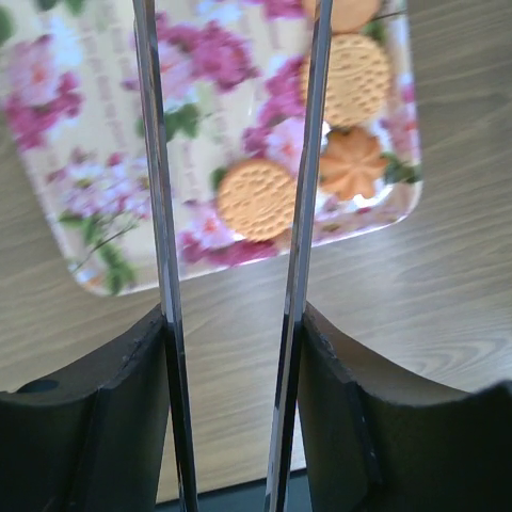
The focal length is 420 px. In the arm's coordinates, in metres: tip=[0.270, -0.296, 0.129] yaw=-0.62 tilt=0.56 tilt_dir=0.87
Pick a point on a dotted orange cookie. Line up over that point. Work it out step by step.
Dotted orange cookie: at (257, 191)
Where the gripper would land: (226, 229)
Gap right in the picture ≈ 0.018 m
Gap up in the picture ≈ 0.024 m
Picture right, in the arm's axes = (cos(yaw), sin(yaw)) = (cos(-0.62), sin(-0.62)) = (0.814, -0.581)
Picture up, in the arm's axes = (-sin(yaw), cos(yaw)) = (0.581, 0.814)
Move = gap right × picture right + gap up × picture up = 0.018 × (0.814, -0.581) + 0.024 × (0.581, 0.814) = (0.029, 0.009) m
New position = tip + move = (0.270, -0.296) + (0.029, 0.009) = (0.299, -0.287) m
Length of the move = √(0.029² + 0.009²) = 0.030 m
Lined up already (within 0.02 m)? 0.030 ≥ 0.02, so no
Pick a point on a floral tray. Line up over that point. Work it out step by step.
Floral tray: at (58, 56)
Where the gripper would land: (226, 229)
Gap right in the picture ≈ -0.088 m
Gap up in the picture ≈ 0.098 m
Picture right, in the arm's axes = (cos(yaw), sin(yaw)) = (cos(-0.62), sin(-0.62)) = (0.814, -0.581)
Picture up, in the arm's axes = (-sin(yaw), cos(yaw)) = (0.581, 0.814)
Move = gap right × picture right + gap up × picture up = -0.088 × (0.814, -0.581) + 0.098 × (0.581, 0.814) = (-0.015, 0.131) m
New position = tip + move = (0.270, -0.296) + (-0.015, 0.131) = (0.255, -0.165) m
Length of the move = √((-0.015)² + 0.131²) = 0.132 m
Lined up already (within 0.02 m)? 0.132 ≥ 0.02, so no
